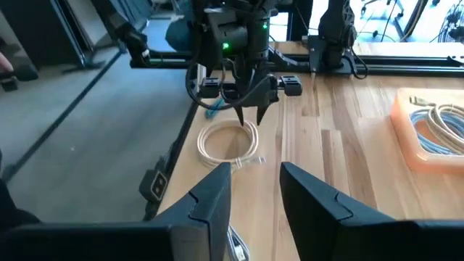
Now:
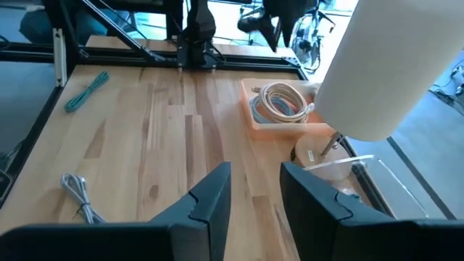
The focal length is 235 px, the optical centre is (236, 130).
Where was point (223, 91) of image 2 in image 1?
[365, 102]
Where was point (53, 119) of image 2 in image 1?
[195, 125]
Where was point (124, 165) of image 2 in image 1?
[259, 182]
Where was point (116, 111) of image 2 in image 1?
[249, 120]
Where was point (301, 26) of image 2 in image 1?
[457, 8]
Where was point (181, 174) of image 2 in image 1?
hidden
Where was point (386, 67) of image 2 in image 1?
out of view
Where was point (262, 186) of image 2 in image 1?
hidden
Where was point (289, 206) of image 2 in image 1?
on the gripper
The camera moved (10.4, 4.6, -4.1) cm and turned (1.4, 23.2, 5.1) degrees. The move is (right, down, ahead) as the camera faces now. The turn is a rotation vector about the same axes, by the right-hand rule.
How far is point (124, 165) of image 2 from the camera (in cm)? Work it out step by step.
Match in image 1: (259, 182)
Lens distortion: small
Without the rotation = (259, 182) rotated by (-1.4, -23.2, -5.1) degrees = (167, 192)
Shift in x = 167 - 124 = 43 px
Pixels from centre = 167 - 236 = -69 px
Depth = (focal length * move right - pixels from centre * move ahead) / shift = (235 * 10.4 - (-69) * (-4.1)) / 43 = (2444 - 282.9) / 43 = 2161.1 / 43 = 50.3 cm
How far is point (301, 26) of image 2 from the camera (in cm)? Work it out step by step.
Match in image 1: (457, 8)
Lens distortion: small
Without the rotation = (457, 8) rotated by (-1.4, -23.2, -5.1) degrees = (313, 30)
Shift in x = 313 - 301 = 12 px
Pixels from centre = 313 - 236 = 77 px
Depth = (focal length * move right - pixels from centre * move ahead) / shift = (235 * 10.4 - 77 * (-4.1)) / 12 = (2444 - (-315.7)) / 12 = 2759.7 / 12 = 230.0 cm
